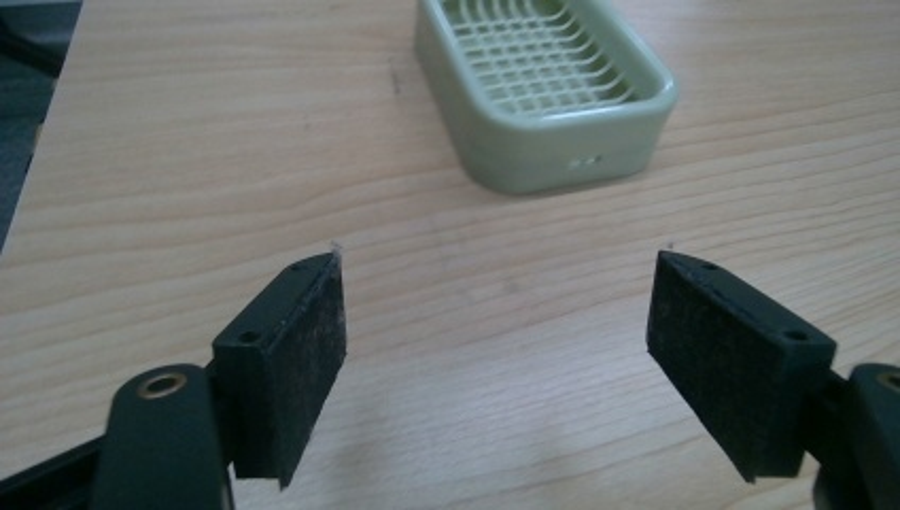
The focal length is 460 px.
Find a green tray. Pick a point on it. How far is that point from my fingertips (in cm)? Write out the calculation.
Where the fingertips would meet: at (489, 285), depth ≈ 11.4 cm
Green tray: at (546, 90), depth ≈ 19.7 cm
Ahead = object depth - fingertip depth = 19.7 - 11.4 = 8.3 cm
Right of the fingertips ≈ 3.2 cm
Down from the fingertips ≈ -7.8 cm
Total distance = √(ahead² + right² + down²) = √(8.3² + 3.2² + (-7.8)²) = 11.8 cm
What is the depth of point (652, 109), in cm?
17.2
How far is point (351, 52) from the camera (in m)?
0.233
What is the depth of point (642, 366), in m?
0.149
